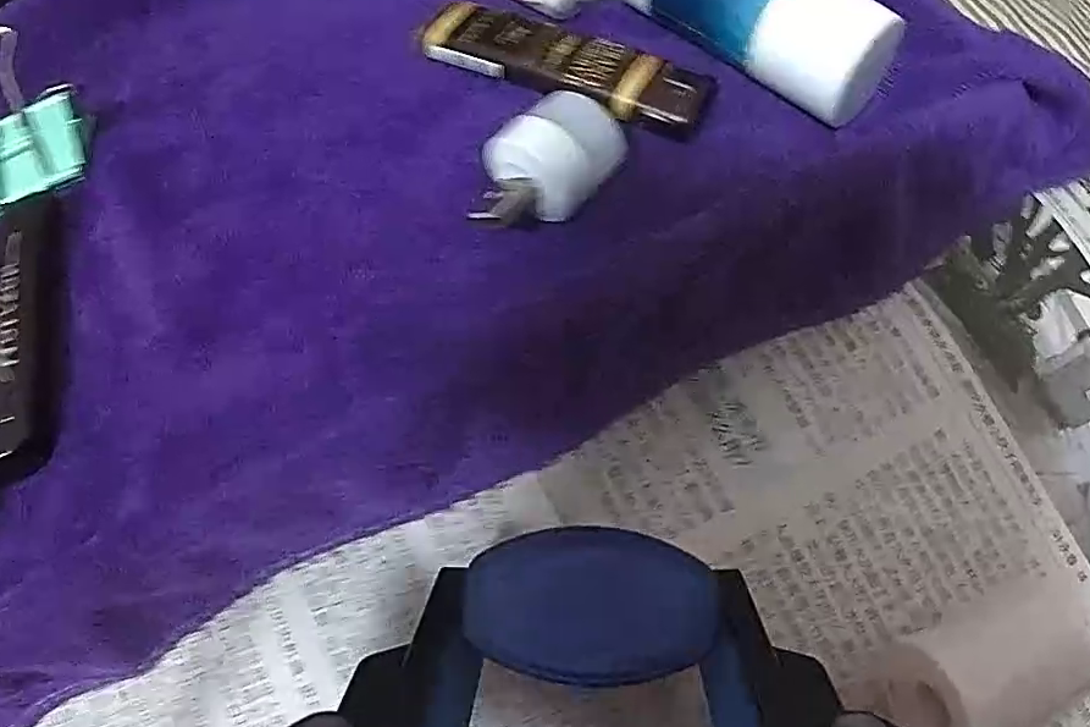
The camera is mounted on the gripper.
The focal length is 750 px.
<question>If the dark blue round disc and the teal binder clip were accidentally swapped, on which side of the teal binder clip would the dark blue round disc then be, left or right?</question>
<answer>Left.</answer>
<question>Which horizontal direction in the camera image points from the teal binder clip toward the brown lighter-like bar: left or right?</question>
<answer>Right.</answer>
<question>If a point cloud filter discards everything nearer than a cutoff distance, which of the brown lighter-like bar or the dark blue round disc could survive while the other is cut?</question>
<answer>The brown lighter-like bar.</answer>
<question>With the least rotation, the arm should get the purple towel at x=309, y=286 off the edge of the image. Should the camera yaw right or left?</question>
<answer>Right.</answer>
